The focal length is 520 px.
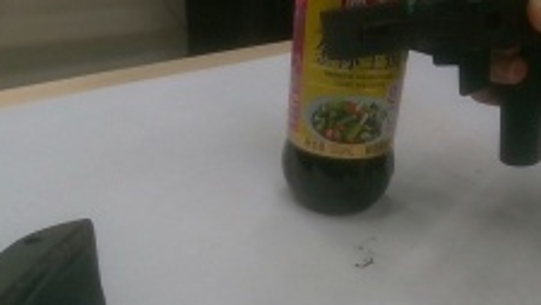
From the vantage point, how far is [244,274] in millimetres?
248

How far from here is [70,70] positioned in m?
1.696

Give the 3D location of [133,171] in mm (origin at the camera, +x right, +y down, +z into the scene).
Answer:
(-87, 13, 338)

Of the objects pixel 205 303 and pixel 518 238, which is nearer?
pixel 205 303

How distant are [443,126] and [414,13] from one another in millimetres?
233

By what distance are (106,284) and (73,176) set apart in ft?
0.362

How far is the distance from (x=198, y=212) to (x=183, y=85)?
0.737 feet

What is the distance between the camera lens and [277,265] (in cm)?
25.7

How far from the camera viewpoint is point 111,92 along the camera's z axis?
46.3cm

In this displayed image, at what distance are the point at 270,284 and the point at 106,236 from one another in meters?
0.091

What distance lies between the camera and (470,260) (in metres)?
0.270

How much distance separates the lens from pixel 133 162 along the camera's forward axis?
0.349 metres

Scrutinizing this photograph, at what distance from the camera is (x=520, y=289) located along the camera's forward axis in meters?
0.250

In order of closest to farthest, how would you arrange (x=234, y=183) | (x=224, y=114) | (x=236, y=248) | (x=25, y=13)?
(x=236, y=248), (x=234, y=183), (x=224, y=114), (x=25, y=13)

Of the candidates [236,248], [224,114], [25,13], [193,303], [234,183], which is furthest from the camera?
[25,13]

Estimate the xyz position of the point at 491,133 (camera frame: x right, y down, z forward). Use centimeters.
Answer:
(18.9, -1.6, 44.2)

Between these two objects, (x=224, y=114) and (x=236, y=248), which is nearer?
(x=236, y=248)

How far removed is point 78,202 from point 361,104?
0.552ft

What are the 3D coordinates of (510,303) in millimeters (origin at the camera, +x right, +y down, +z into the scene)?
(115, 72, 239)

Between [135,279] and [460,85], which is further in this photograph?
[460,85]

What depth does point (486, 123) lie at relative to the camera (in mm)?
461

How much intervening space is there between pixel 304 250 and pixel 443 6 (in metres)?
0.134

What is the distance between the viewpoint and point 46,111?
415 millimetres
